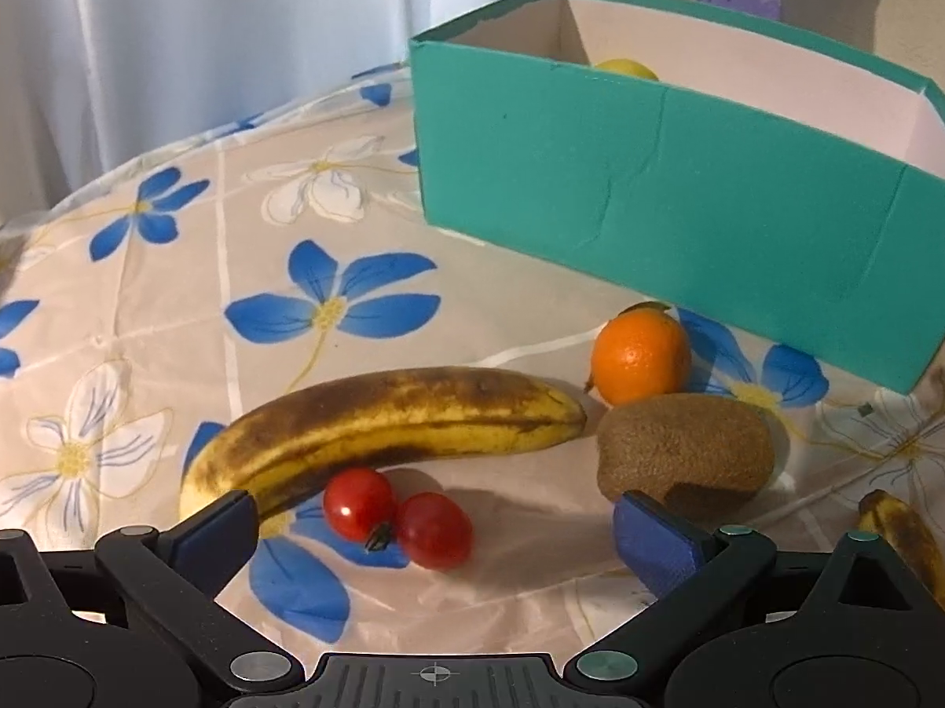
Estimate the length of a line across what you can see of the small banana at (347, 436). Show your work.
True size ≈ 14.3 cm
Opposite edges: (185, 476), (552, 386)
Apparent size = √((552 − 185)² + (476 − 386)²) = 378 px
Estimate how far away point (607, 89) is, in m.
0.221
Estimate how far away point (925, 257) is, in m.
0.179
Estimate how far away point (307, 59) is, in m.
0.522
